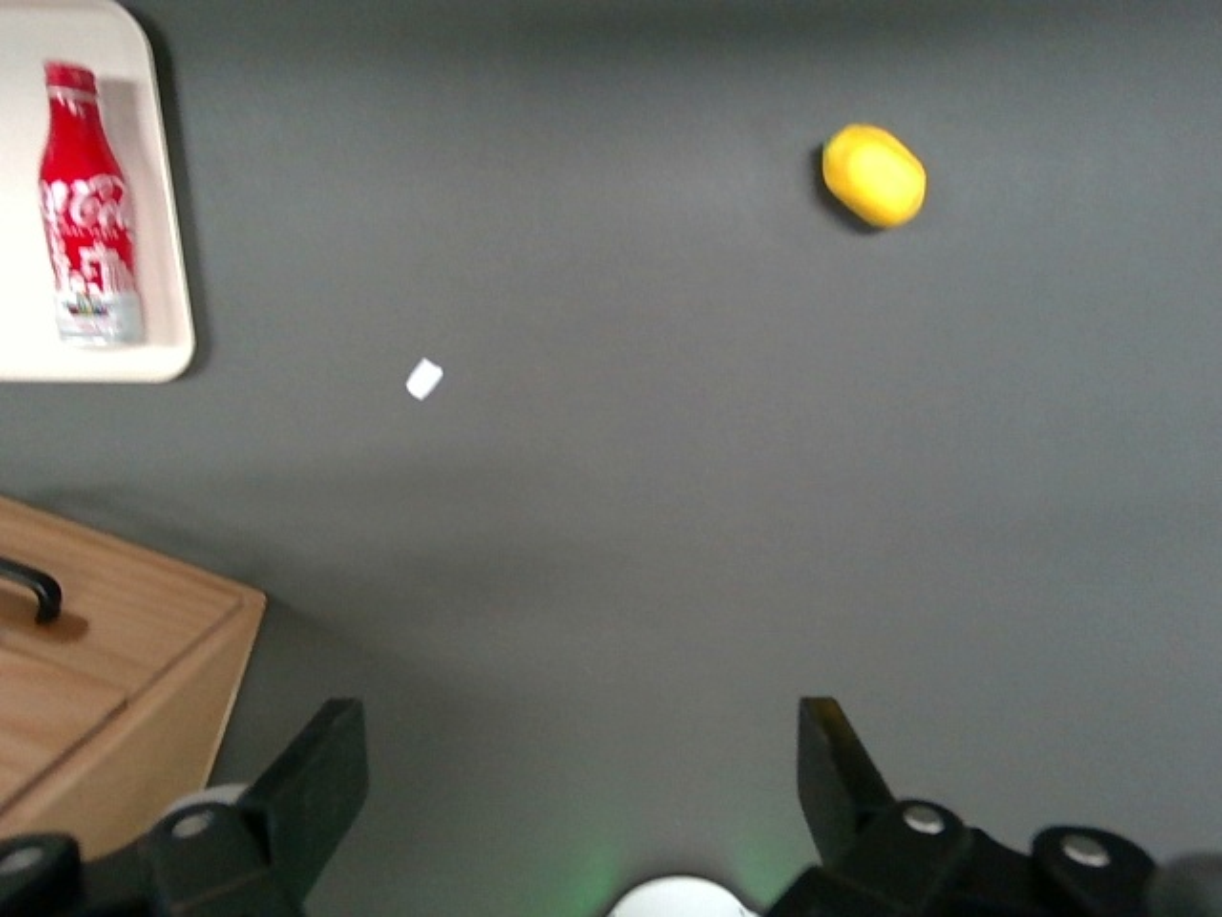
Input: What is the longest dimension of the bottle near (86,205)?
(A) 2 in (B) 1 in (C) 3 in (D) 7 in
Output: D
Input: Estimate how far from the lens the bottle near (86,205) is.
(A) 20 in (B) 10 in
Output: A
